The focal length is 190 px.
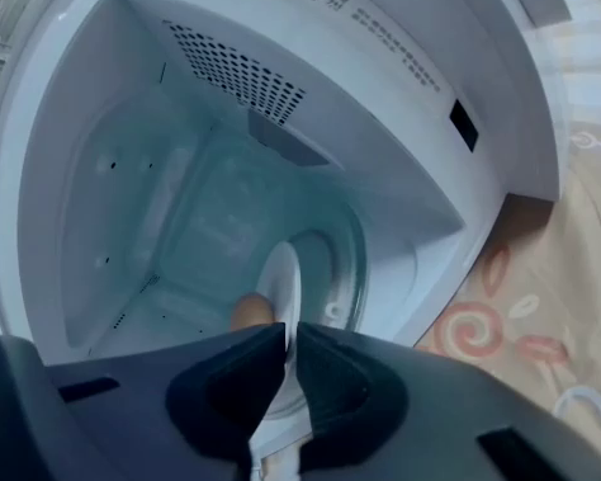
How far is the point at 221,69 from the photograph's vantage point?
2.57 inches

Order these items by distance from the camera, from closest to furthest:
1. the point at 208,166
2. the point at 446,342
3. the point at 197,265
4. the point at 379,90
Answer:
the point at 379,90 < the point at 446,342 < the point at 208,166 < the point at 197,265

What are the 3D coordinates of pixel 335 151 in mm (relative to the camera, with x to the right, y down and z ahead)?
(20, -49, 99)

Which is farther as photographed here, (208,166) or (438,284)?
(208,166)

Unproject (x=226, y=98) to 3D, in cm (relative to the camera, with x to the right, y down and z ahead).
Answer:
(-5.0, -9.7, 10.6)

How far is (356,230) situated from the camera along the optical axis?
0.146m

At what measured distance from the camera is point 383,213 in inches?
4.91

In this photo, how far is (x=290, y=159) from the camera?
19.8 cm

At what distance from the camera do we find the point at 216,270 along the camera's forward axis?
30.5 centimetres

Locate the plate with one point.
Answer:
(283, 279)

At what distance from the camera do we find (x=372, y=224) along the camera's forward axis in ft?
0.448

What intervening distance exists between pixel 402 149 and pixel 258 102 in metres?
0.079

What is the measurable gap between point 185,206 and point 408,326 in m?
0.298

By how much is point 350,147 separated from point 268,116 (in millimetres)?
58

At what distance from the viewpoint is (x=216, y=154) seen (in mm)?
245

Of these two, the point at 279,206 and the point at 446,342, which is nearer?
the point at 446,342

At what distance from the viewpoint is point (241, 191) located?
0.896ft

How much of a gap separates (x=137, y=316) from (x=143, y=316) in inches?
0.42
